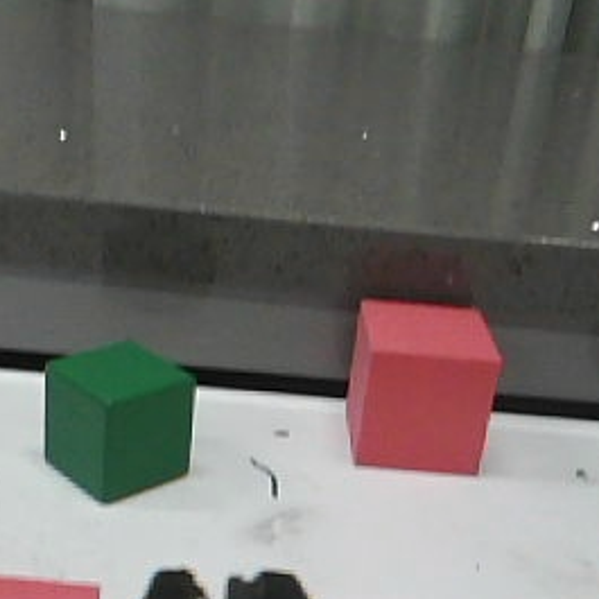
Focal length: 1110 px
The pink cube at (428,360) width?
6.6 cm.

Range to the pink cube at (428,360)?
49.6 cm.

